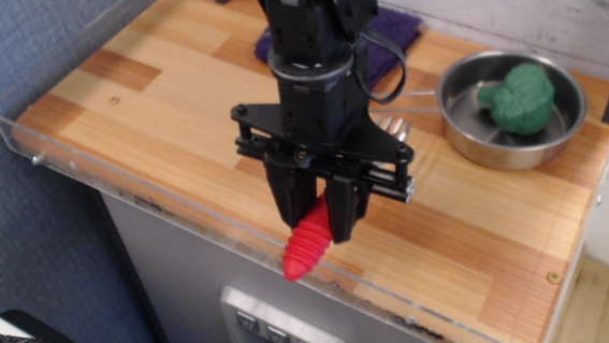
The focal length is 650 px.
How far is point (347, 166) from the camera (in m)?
0.331
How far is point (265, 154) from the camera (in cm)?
34.4
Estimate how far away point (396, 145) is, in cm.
32.1
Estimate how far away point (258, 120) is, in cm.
34.3
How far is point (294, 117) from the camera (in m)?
0.320
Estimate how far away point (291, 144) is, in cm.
34.9
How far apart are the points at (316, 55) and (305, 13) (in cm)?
2.1
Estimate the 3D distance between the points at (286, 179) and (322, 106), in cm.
5.7
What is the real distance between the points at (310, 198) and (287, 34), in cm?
12.1
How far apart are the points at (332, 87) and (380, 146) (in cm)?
4.1
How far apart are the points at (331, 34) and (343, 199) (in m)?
0.090
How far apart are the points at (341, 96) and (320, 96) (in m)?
0.015
